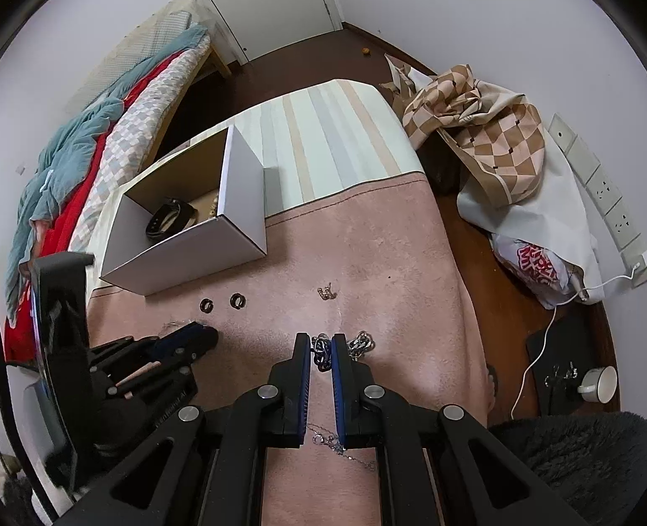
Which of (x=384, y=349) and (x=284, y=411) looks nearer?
(x=284, y=411)

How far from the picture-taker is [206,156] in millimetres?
241

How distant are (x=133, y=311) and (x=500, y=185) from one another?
0.650 m

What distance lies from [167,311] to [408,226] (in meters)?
0.253

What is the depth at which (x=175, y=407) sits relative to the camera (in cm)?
11.1

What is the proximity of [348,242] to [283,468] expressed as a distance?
191 millimetres

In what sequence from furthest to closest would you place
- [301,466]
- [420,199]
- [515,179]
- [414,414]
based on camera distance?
1. [515,179]
2. [420,199]
3. [301,466]
4. [414,414]

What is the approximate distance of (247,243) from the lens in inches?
7.89

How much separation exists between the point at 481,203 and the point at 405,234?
0.480m

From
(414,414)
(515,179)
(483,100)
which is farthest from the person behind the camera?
(483,100)

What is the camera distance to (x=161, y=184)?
0.839ft

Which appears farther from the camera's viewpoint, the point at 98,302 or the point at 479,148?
the point at 479,148

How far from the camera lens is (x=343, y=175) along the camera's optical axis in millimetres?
239

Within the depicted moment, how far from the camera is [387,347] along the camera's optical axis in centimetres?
17.0

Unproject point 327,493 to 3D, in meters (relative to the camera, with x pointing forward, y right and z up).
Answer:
(0.133, 0.004, -0.169)

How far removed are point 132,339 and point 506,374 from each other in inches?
27.22

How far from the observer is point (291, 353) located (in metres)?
0.186

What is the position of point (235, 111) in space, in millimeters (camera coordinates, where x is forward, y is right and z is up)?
(1246, -501, 883)

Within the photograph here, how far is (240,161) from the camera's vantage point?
0.213 meters

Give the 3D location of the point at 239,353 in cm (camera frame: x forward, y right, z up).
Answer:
(19.7, -7.0, -7.5)

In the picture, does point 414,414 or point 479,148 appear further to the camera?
point 479,148

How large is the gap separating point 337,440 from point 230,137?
0.862 ft

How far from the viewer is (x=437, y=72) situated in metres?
0.814
